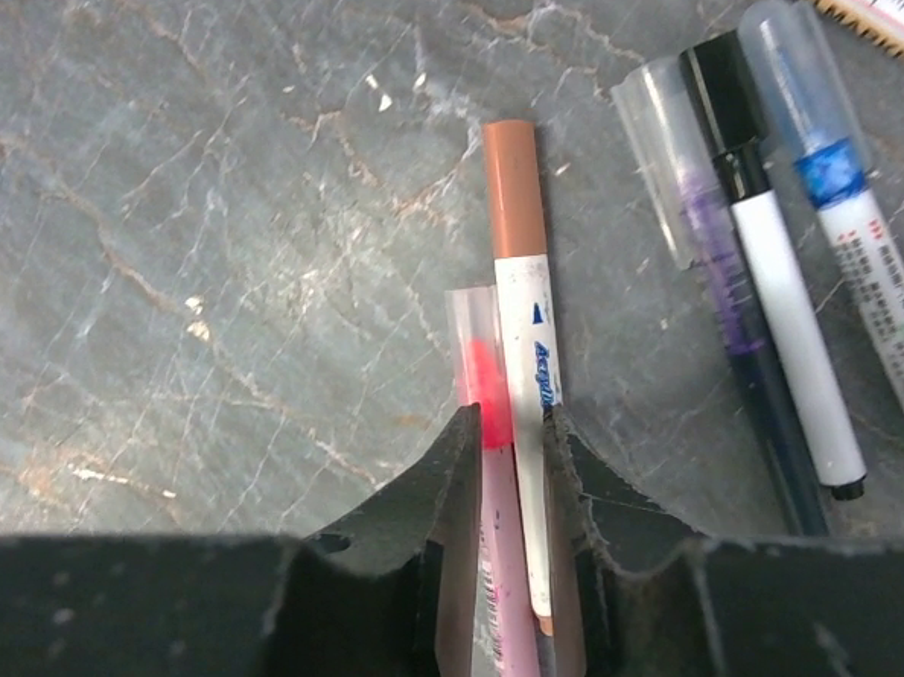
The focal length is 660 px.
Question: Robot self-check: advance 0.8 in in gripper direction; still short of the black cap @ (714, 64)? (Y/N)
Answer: Y

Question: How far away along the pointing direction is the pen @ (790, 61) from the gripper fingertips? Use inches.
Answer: Still 2.0 in.

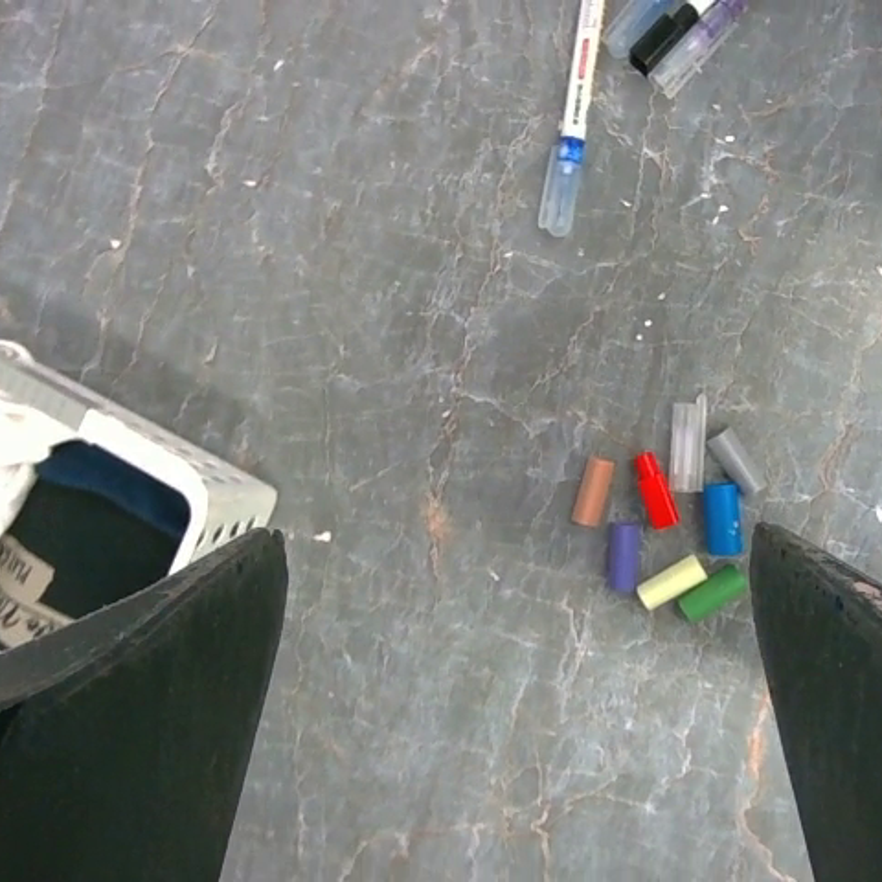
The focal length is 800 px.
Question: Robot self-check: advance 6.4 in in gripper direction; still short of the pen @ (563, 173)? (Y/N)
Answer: Y

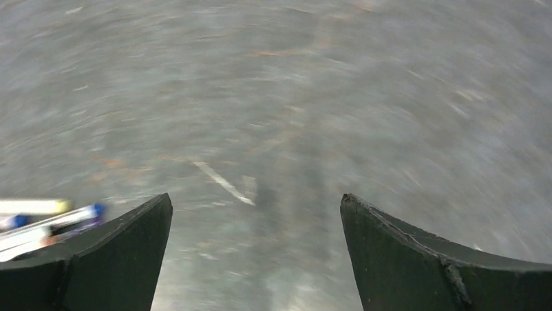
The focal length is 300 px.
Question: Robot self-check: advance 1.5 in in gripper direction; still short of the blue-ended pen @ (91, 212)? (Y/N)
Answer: Y

